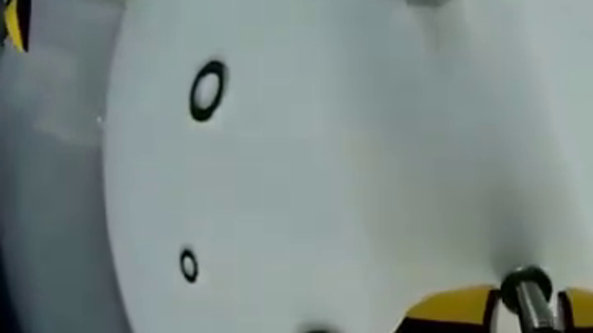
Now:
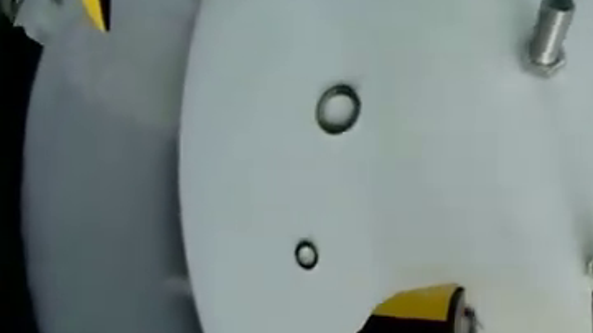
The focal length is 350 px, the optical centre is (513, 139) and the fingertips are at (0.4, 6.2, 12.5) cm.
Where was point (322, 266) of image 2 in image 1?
[202, 278]
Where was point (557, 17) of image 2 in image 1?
out of view
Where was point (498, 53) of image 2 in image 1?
out of view
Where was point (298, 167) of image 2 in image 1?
[177, 163]
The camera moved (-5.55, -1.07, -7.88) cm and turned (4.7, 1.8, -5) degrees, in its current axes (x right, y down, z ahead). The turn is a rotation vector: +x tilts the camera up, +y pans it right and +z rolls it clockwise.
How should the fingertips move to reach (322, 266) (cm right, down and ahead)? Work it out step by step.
Match in image 1: (202, 278)
Lens distortion: too large to triangulate
Estimated depth ≈ 18.5 cm
Right of the camera ≈ -12.0 cm
Down from the camera ≈ 8.0 cm
Offset = (right, down, depth) - fingertips = (-12.0, 8.0, 18.5) - (0.4, 6.2, 12.5) = (-12.4, 1.8, 6.0) cm
If I closed now, would that point be between the fingertips? no
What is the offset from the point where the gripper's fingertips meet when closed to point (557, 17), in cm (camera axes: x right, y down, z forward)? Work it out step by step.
Match in image 1: out of view, so can't triangulate
Estimated depth ≈ 18.1 cm
Right of the camera ≈ 2.4 cm
Down from the camera ≈ -6.6 cm
Offset = (right, down, depth) - fingertips = (2.4, -6.6, 18.1) - (0.4, 6.2, 12.5) = (2.0, -12.8, 5.6) cm
If I closed now, would that point be between the fingertips? no
